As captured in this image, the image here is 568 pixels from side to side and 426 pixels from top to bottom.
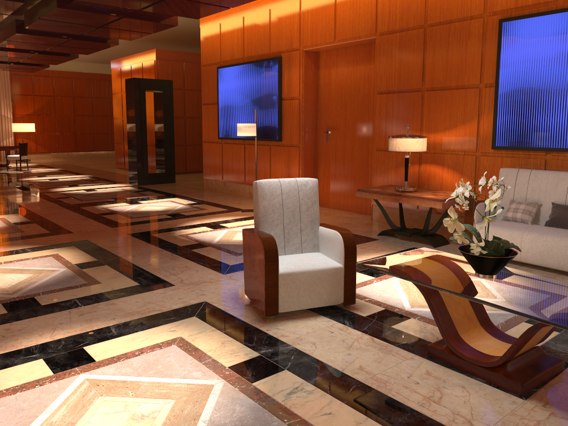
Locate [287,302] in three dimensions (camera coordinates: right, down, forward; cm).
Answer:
(2, 78, 354)

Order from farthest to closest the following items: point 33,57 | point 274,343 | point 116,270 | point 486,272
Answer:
1. point 33,57
2. point 116,270
3. point 274,343
4. point 486,272

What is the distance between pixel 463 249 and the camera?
3.06 meters

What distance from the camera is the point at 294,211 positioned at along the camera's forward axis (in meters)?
3.94

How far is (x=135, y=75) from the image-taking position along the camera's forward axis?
48.0ft

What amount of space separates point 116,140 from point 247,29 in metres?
8.61

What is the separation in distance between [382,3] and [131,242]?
4.60m

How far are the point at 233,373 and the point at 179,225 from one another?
4.36 meters

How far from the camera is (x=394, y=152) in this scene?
6.83 metres

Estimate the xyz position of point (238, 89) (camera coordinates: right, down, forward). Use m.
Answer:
(-0.87, -1.99, 9.45)

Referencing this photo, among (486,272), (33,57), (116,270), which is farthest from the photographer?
(33,57)

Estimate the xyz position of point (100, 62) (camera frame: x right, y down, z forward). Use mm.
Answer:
(-8074, -5750, 21583)

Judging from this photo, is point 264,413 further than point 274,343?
No

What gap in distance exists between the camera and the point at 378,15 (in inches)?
271

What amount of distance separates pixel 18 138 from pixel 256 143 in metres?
16.3

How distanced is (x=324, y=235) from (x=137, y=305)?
1.56 meters

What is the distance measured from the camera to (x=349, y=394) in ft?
8.40

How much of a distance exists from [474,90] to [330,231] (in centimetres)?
315

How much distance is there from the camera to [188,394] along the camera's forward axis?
256cm

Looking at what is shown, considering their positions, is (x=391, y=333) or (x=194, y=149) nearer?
(x=391, y=333)

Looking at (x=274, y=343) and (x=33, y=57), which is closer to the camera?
(x=274, y=343)

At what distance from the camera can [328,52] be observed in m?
8.14

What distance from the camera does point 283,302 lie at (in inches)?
139
